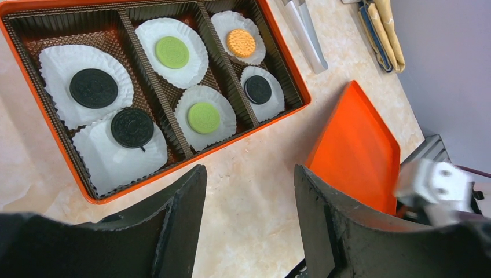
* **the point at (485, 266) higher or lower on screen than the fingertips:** Lower.
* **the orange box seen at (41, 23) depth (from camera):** 9.9 inches.
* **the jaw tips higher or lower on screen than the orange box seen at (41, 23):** Lower.
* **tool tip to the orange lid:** 15.2 inches.
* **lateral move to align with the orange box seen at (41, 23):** 8.4 inches left.
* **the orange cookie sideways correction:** 0.6 inches left.
